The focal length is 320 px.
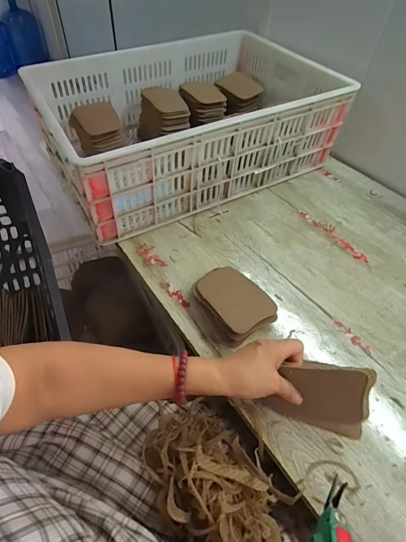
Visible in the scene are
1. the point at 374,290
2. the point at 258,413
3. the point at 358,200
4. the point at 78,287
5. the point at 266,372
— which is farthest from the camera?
the point at 78,287

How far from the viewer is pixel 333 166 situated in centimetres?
84.3

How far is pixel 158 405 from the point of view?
45.8cm

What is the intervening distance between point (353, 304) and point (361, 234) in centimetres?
18.7

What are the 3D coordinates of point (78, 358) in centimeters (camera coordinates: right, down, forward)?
(-12.9, 9.0, 32.3)

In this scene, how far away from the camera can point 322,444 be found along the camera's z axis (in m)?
0.417

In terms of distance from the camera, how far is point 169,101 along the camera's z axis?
2.900 ft

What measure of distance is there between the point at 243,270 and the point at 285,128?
0.310 metres

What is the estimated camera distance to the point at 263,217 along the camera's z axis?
2.287 ft

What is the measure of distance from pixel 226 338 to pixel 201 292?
8.0cm

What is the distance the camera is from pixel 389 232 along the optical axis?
68.6cm

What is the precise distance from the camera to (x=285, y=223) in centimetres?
68.7

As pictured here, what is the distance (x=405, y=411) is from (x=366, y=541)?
168mm

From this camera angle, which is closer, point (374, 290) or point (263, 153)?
point (374, 290)

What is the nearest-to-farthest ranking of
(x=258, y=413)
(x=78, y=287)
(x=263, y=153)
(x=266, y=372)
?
(x=266, y=372)
(x=258, y=413)
(x=263, y=153)
(x=78, y=287)

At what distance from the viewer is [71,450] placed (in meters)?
0.384

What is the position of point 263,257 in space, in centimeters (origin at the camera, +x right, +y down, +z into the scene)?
(11.3, -2.7, 61.7)

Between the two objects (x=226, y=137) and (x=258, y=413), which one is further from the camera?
(x=226, y=137)

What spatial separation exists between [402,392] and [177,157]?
1.647 ft

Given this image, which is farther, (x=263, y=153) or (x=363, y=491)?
(x=263, y=153)

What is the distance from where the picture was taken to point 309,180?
0.793 m

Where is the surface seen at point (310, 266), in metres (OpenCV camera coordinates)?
(0.197, -0.009, 0.611)

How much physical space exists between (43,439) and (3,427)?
4.14 inches
